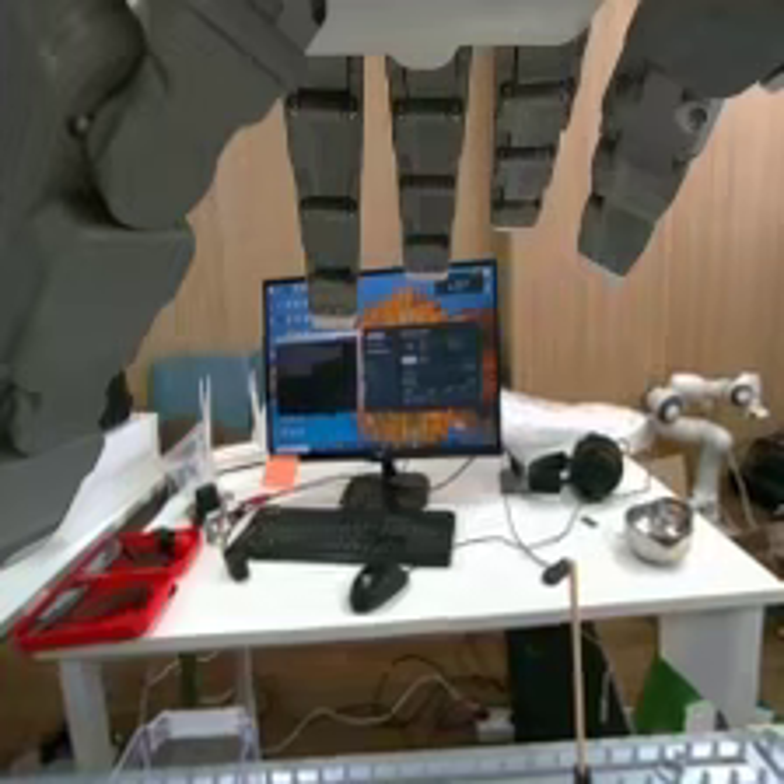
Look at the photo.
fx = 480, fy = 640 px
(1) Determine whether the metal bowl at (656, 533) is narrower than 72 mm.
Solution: no
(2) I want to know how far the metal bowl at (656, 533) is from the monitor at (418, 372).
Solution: 526 mm
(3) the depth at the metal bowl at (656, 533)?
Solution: 819 mm
